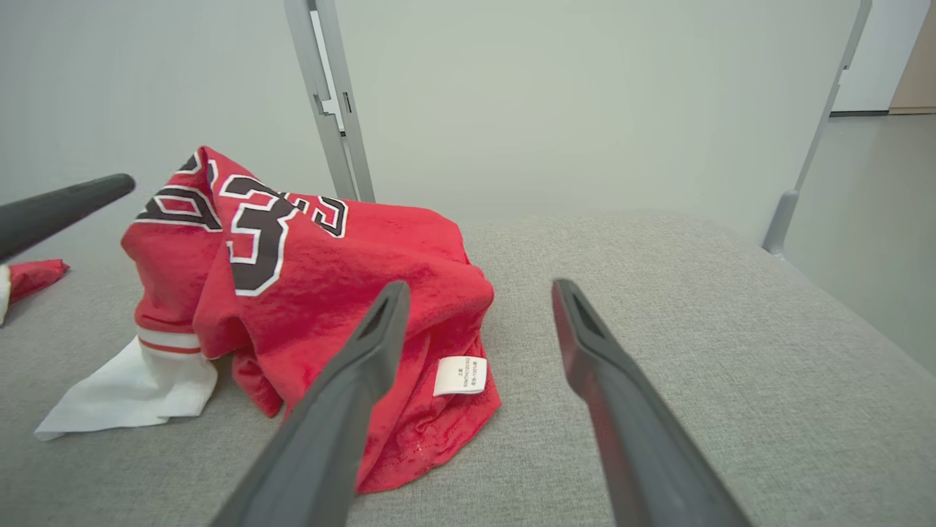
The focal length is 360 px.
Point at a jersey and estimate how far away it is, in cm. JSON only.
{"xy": [268, 264], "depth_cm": 19.4}
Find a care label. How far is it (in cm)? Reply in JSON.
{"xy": [459, 375], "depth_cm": 21.7}
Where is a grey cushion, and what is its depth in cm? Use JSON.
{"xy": [801, 400], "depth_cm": 21.5}
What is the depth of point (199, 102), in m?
0.653
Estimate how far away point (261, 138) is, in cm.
69.2
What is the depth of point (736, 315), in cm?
28.1
